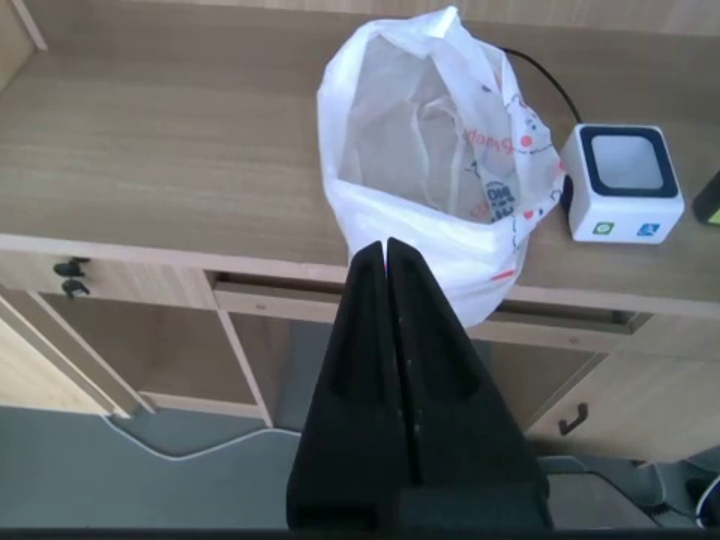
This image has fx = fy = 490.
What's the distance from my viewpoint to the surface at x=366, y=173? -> 57.3 centimeters.
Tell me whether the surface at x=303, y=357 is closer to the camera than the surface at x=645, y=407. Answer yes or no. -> No.
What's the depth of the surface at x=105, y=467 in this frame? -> 106.2 centimeters.
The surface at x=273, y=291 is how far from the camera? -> 60.4 centimeters.
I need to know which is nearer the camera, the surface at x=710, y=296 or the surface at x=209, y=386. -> The surface at x=710, y=296.
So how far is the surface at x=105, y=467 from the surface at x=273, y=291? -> 75.8 centimeters.
